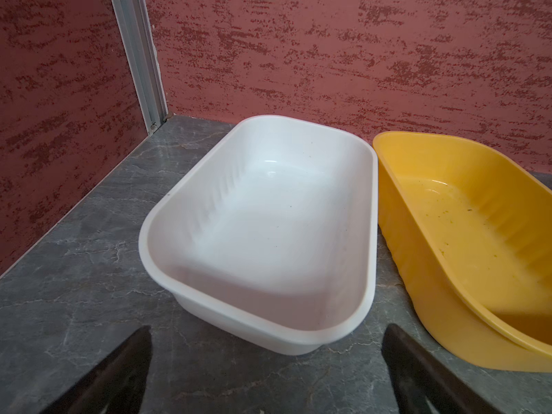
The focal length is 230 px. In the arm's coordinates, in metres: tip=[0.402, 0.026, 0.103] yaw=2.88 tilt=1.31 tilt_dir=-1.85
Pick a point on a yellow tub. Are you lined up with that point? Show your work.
Yellow tub: at (496, 252)
Where the gripper would land if lowered straight down: (255, 398)
Offset right in the picture ≈ 0.261 m
Offset up in the picture ≈ 0.121 m
Picture right, in the arm's axes = (cos(yaw), sin(yaw)) = (cos(2.88), sin(2.88)) = (-0.966, 0.259)
Picture up, in the arm's axes = (-sin(yaw), cos(yaw)) = (-0.259, -0.966)
Move = offset right · picture right + offset up · picture up = 0.261 · (-0.966, 0.259) + 0.121 · (-0.259, -0.966) = (-0.283, -0.049) m
Goal = tip + move = (0.402, 0.026) + (-0.283, -0.049) = (0.119, -0.023) m
Length of the move = √((-0.283)² + (-0.049)²) = 0.287 m
Lined up (within 0.02 m)? 0.287 ≥ 0.02, so no
